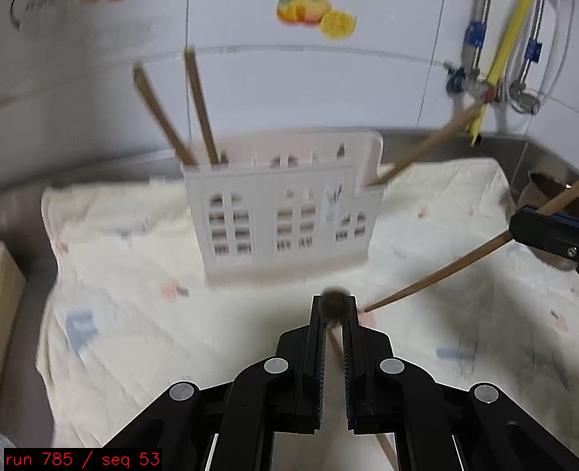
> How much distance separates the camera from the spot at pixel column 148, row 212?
about 33.5cm
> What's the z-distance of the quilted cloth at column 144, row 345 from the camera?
about 26.4cm
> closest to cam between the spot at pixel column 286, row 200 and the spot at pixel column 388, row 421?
the spot at pixel column 388, row 421
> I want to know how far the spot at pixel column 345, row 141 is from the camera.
about 31.1cm
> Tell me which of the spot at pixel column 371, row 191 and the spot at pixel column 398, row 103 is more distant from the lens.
the spot at pixel column 398, row 103
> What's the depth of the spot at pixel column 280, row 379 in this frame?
about 7.9cm
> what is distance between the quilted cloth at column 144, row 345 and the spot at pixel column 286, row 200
about 19.9cm
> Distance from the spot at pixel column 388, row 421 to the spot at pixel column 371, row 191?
about 24.8cm
